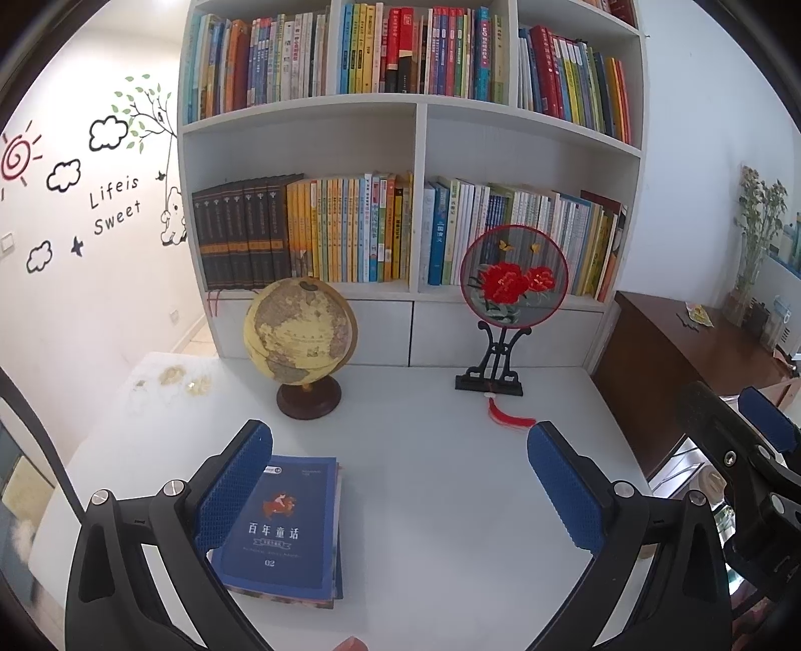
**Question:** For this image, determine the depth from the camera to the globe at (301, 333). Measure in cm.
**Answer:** It's about 44.3 centimeters away.

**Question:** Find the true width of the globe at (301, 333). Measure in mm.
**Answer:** It's about 181 millimeters across.

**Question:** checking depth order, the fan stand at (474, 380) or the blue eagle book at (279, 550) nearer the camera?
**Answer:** The blue eagle book is the nearer one.

